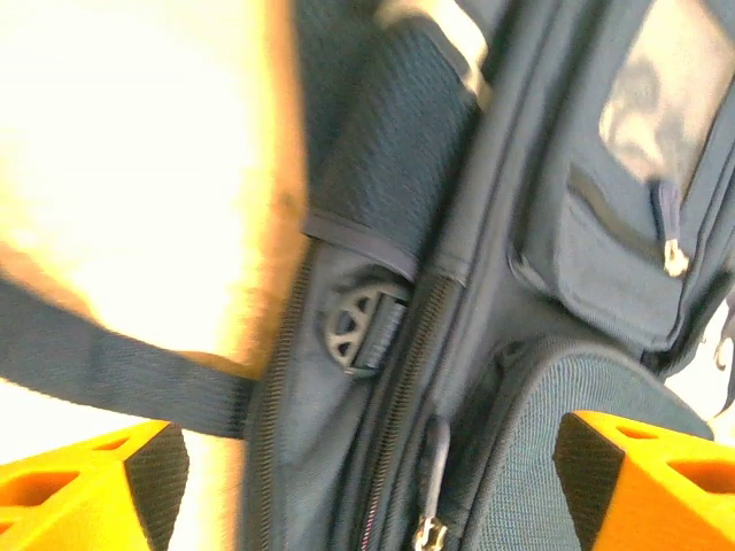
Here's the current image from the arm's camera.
sensor-to-spot at (x=139, y=340) distance: 14.7 cm
viewer distance to the spot at (x=527, y=152): 15.8 cm
camera-to-spot at (x=455, y=249) distance: 15.0 cm
